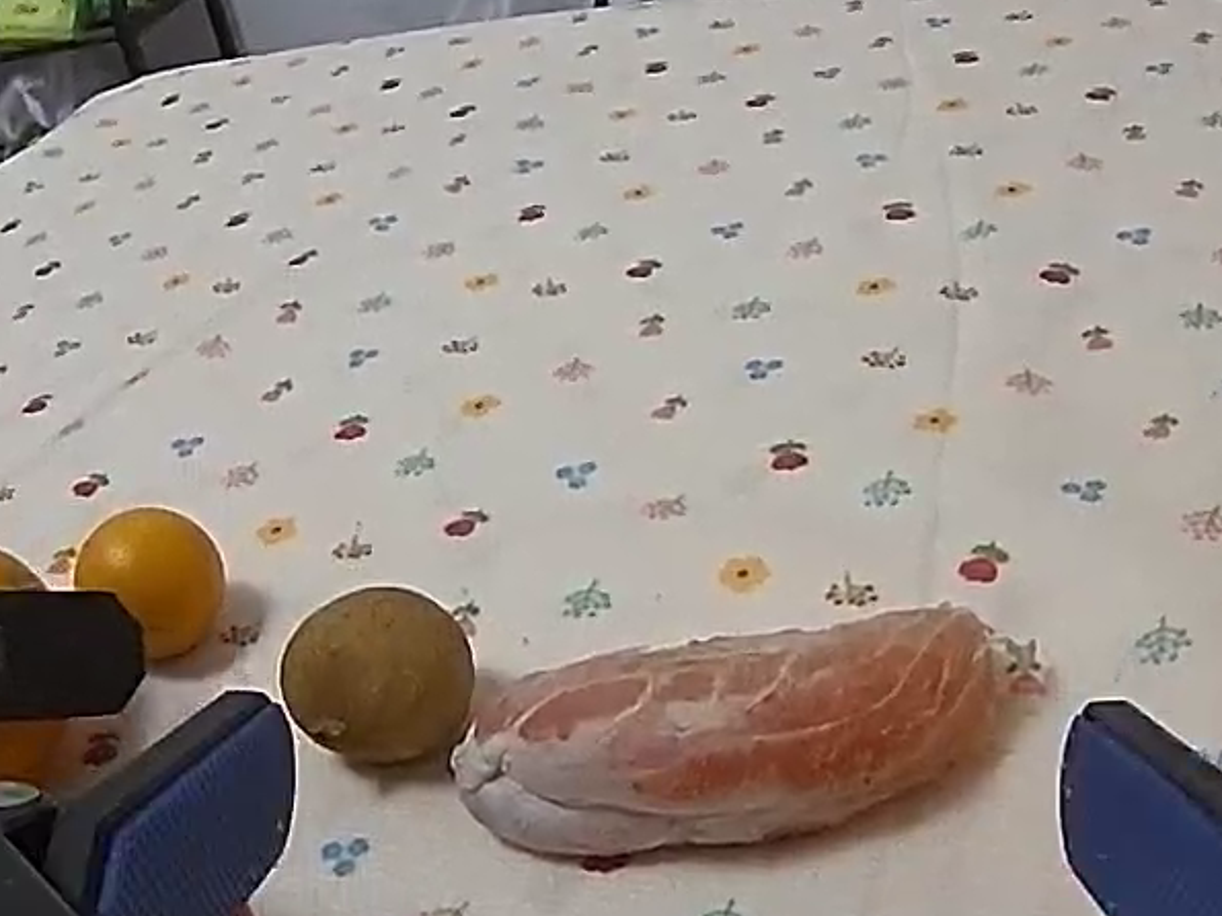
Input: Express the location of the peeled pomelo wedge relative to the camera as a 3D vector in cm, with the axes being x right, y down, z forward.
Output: (0.7, 4.5, 18.2)
